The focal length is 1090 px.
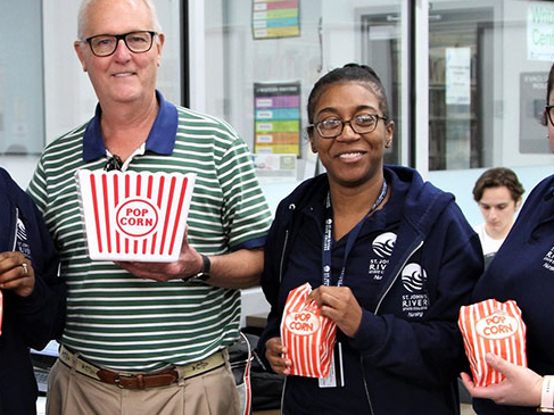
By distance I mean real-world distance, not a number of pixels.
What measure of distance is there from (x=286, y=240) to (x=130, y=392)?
513 mm

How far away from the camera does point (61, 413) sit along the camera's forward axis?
268cm

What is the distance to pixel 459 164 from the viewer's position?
6.90 metres

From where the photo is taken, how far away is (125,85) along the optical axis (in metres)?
2.54

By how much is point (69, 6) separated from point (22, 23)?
25 centimetres

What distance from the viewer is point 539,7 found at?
288 inches

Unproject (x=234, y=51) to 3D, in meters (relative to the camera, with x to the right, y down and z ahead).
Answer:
(-0.21, -0.77, 5.40)

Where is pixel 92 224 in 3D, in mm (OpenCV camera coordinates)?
(-393, 36, 2306)

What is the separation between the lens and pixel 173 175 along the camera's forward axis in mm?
2305

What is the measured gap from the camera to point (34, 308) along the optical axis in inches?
95.8

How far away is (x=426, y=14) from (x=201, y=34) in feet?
6.00

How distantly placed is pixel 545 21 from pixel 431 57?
47.9 inches

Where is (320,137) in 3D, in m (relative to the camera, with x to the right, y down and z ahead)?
(0.09, -0.15, 2.42)

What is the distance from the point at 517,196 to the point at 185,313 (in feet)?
10.8

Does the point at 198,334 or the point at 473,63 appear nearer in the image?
the point at 198,334

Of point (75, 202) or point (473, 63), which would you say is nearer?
point (75, 202)

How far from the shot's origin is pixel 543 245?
7.20 ft

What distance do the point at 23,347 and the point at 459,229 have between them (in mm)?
1033

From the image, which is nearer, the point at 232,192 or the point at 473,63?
the point at 232,192

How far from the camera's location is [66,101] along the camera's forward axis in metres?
4.55

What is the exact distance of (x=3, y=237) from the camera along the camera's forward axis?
2.44 metres
